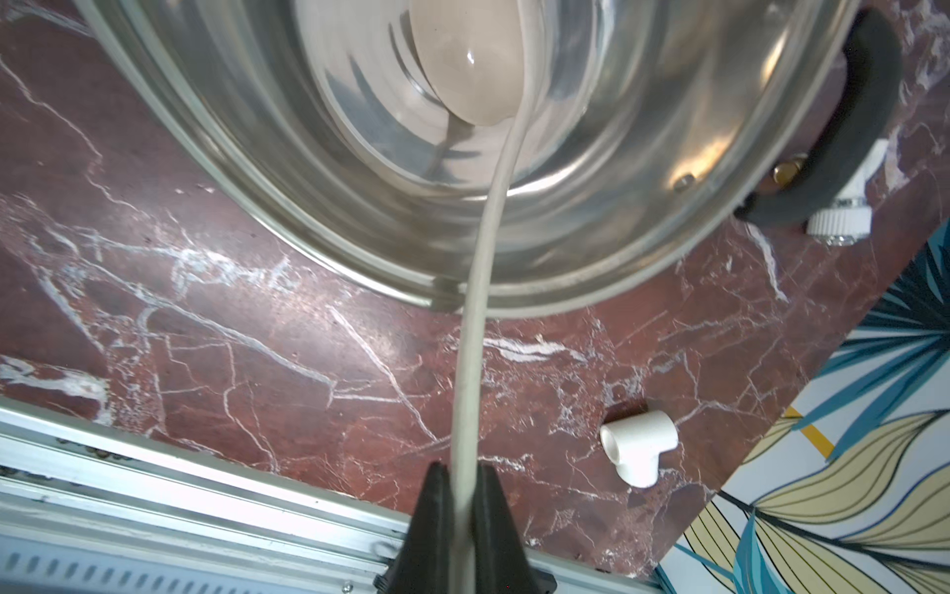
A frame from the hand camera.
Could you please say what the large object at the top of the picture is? It is a shiny metal pot with a dark handle.
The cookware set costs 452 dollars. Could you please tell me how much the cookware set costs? 452 dollars
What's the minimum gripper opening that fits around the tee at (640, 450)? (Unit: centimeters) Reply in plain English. Looks like 6.7 centimeters.
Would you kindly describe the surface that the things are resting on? They are on a reddish-brown, marble-patterned surface with white veins.
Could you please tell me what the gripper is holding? A long, pale utensil handle
